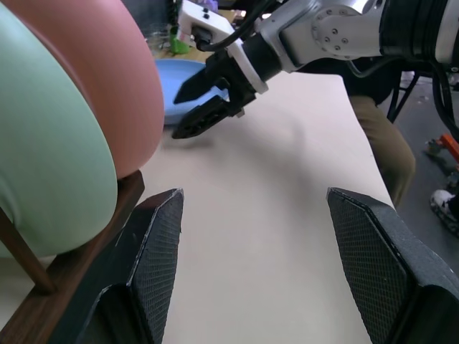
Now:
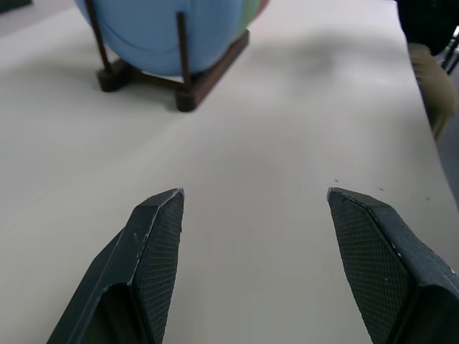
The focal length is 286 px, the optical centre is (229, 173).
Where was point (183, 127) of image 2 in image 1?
out of view
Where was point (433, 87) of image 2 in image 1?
[386, 145]
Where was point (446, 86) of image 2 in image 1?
[398, 144]
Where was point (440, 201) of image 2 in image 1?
out of view
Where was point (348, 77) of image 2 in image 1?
[300, 238]
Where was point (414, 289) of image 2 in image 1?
on the gripper
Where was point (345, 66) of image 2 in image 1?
[293, 207]
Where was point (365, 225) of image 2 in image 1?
on the gripper
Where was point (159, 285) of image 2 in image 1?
on the gripper
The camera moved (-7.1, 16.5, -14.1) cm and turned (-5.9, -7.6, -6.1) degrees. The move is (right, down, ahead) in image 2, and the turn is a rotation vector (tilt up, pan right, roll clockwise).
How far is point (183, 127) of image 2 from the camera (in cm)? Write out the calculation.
Same point in image 1: out of view, so can't triangulate
Estimated depth ≈ 28.9 cm
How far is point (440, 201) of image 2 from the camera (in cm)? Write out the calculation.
Same point in image 1: out of view, so can't triangulate
Estimated depth ≈ 23.0 cm
